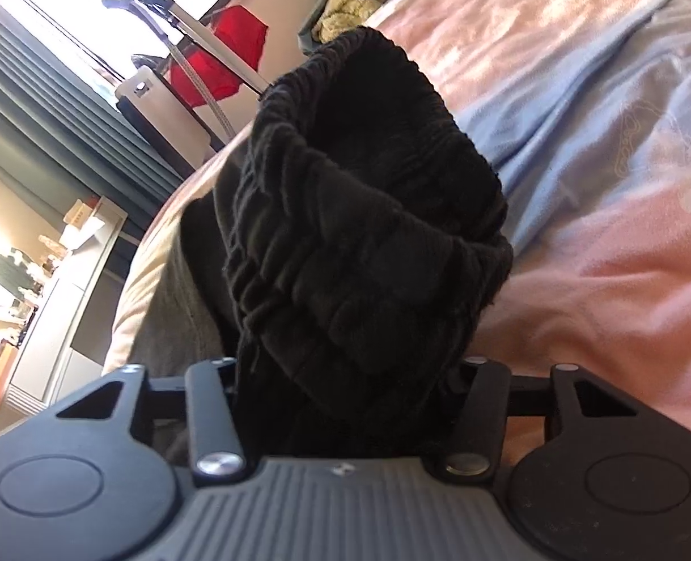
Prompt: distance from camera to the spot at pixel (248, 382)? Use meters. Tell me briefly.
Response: Measured from the camera, the spot at pixel (248, 382) is 0.096 meters away.

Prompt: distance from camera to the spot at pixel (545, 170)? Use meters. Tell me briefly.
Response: Measured from the camera, the spot at pixel (545, 170) is 0.222 meters away.

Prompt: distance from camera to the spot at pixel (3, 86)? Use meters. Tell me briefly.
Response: Measured from the camera, the spot at pixel (3, 86) is 1.347 meters away.

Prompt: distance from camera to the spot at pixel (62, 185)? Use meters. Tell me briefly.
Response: Measured from the camera, the spot at pixel (62, 185) is 1.731 meters away.

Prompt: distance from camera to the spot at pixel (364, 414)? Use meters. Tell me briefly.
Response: Measured from the camera, the spot at pixel (364, 414) is 0.091 meters away.

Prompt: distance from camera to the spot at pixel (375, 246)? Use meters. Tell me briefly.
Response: Measured from the camera, the spot at pixel (375, 246) is 0.084 meters away.

